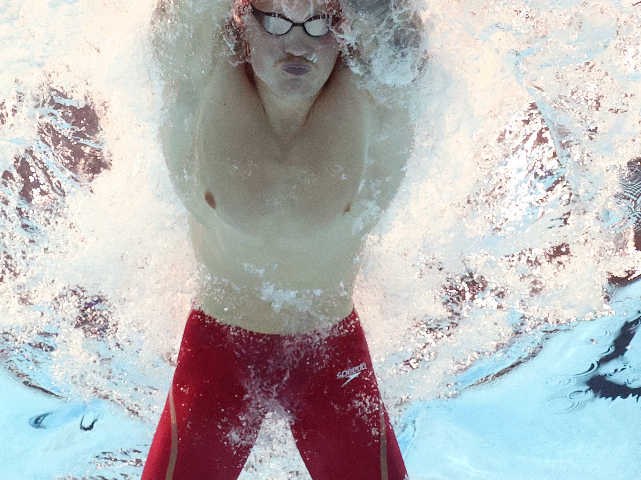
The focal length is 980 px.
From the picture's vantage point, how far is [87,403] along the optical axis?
439 centimetres

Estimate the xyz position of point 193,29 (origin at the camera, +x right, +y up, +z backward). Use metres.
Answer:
(-0.30, 0.49, -2.25)

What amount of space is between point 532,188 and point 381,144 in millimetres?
1499

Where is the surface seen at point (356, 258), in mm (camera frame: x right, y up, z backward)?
(97, -47, -2762)

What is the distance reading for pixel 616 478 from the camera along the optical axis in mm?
4682

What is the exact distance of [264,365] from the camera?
281 cm

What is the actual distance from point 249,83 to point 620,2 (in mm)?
1720

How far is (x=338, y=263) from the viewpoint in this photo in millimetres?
2680

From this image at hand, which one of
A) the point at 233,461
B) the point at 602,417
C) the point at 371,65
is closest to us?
the point at 371,65

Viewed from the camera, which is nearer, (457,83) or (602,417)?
(457,83)

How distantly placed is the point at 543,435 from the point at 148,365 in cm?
189

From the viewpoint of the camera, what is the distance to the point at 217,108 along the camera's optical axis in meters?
2.33

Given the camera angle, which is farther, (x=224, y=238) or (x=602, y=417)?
(x=602, y=417)

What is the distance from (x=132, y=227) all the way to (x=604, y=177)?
1.80m

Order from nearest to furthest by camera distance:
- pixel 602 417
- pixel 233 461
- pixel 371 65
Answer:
pixel 371 65
pixel 233 461
pixel 602 417

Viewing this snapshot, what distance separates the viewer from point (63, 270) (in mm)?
3847

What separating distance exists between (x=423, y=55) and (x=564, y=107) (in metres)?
1.29

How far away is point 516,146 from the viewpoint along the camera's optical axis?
3635mm

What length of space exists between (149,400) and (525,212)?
1.79 meters

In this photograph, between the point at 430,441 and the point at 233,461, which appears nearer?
the point at 233,461

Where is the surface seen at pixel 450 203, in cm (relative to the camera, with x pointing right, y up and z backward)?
(47, 14, -363)

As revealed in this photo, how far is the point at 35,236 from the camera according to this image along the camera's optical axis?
3777 millimetres

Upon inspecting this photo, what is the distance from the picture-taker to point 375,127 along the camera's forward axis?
96.5 inches
